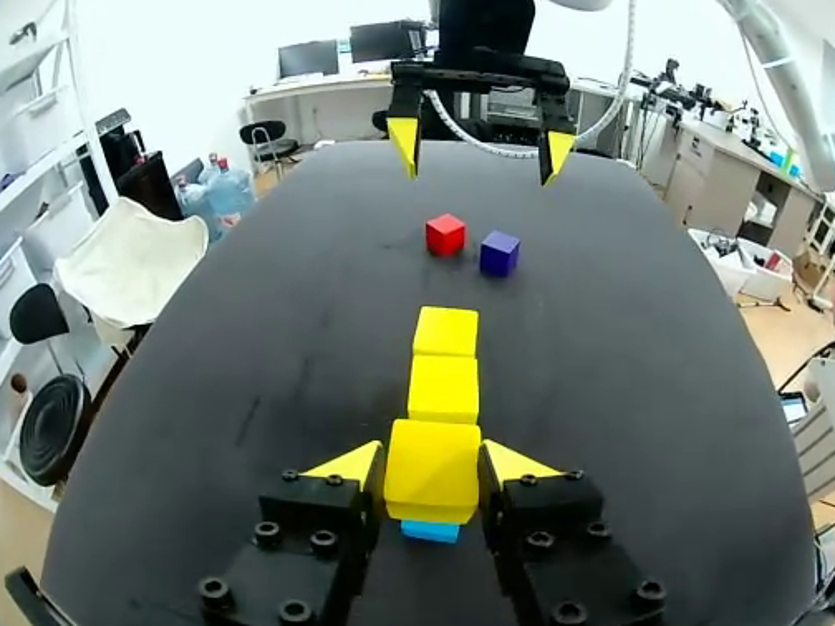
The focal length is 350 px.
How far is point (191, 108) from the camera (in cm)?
167.4
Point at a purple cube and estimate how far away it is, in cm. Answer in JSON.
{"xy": [501, 247], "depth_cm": 33.1}
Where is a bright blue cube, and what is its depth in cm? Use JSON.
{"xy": [444, 534], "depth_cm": 15.8}
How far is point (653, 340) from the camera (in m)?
0.284
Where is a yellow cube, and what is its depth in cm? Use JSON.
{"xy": [431, 472], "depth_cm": 10.5}
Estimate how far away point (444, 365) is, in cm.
16.2
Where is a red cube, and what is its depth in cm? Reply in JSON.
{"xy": [444, 232], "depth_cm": 35.4}
